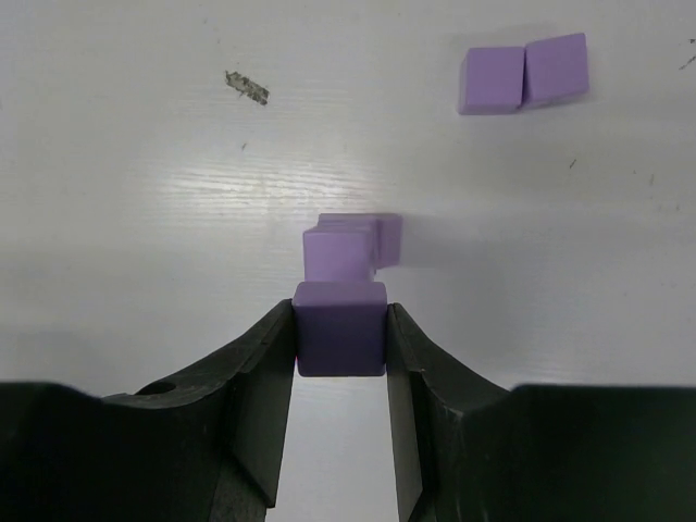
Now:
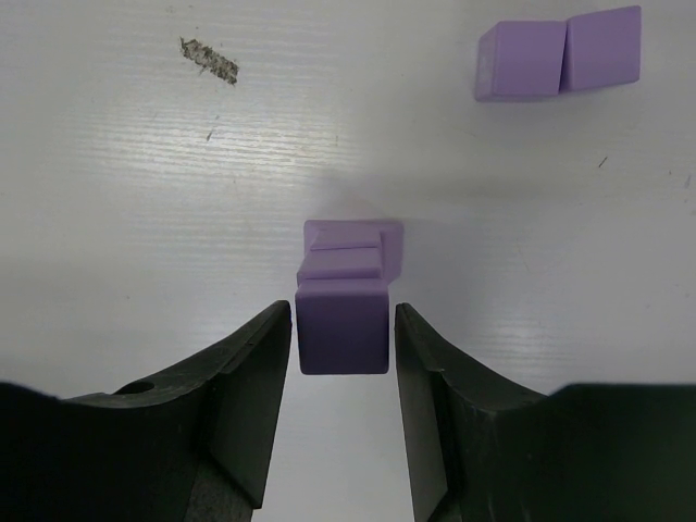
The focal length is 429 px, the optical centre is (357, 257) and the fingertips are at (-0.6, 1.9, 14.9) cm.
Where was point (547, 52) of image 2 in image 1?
[509, 72]
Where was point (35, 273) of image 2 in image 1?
[102, 258]
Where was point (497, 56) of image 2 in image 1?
[468, 77]
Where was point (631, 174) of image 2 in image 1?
[599, 174]
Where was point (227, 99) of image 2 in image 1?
[259, 117]
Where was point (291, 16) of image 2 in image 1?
[311, 52]
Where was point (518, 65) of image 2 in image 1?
[485, 83]
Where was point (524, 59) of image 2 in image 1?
[491, 77]
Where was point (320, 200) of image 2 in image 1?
[331, 197]
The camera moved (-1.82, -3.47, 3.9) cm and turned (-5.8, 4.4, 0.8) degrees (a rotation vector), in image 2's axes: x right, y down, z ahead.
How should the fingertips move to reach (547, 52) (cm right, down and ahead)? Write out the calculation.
Same point in image 1: (509, 72)
Lens distortion: small
Without the rotation = (509, 72) rotated by (5.8, -4.4, -0.8) degrees = (477, 21)
Disparity in x = 477 - 547 = -70 px
Pixels from centre = 477 - 357 = 120 px
Depth = (focal length · move right - pixels from centre · move ahead) / disparity = (429 · (-1.82) - 120 · 3.9) / (-70) = (-780.78 - 468) / (-70) = -1248.78 / (-70) = 17.8 cm
Right of the camera ≈ 8.0 cm
Down from the camera ≈ -8.7 cm
From the fingertips = (right, down, depth) - fingertips = (8.0, -8.7, 17.8) - (-0.6, 1.9, 14.9) = (8.6, -10.6, 2.9) cm
Would the fingertips close on that exact spot? no
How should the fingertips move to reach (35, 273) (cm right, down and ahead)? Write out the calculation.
Same point in image 1: (102, 258)
Lens distortion: small
Without the rotation = (102, 258) rotated by (5.8, -4.4, -0.8) degrees = (54, 217)
Disparity in y = 217 - 273 = -56 px
Pixels from centre = 217 - 257 = -40 px
Depth = (focal length · move down - pixels from centre · move ahead) / disparity = (429 · (-3.47) - (-40) · 3.9) / (-56) = (-1488.63 - (-156)) / (-56) = -1332.63 / (-56) = 23.8 cm
Right of the camera ≈ -18.2 cm
Down from the camera ≈ 0.9 cm
From the fingertips = (right, down, depth) - fingertips = (-18.2, 0.9, 23.8) - (-0.6, 1.9, 14.9) = (-17.6, -1.0, 8.9) cm
Would the fingertips close on that exact spot? no
